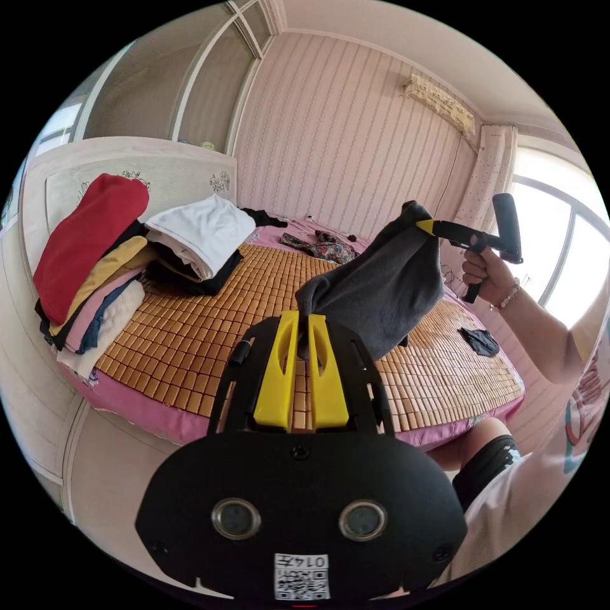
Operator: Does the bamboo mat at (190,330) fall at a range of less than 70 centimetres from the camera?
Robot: Yes.
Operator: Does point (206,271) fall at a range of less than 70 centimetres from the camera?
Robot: Yes.
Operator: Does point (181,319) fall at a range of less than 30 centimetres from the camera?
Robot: No.
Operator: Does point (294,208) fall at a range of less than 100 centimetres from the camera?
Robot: No.
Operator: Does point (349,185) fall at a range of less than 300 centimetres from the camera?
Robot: Yes.
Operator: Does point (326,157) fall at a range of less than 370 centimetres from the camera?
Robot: Yes.
